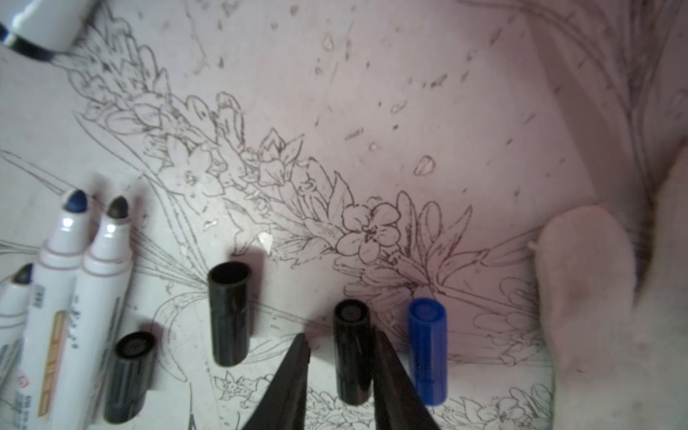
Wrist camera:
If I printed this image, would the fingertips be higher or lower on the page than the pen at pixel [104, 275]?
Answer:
lower
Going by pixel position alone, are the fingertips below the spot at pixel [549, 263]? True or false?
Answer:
true
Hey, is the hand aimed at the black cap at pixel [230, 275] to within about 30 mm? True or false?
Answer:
false
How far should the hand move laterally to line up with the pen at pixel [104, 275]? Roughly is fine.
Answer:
left by 8 cm
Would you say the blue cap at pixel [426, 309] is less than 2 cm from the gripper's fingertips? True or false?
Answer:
false
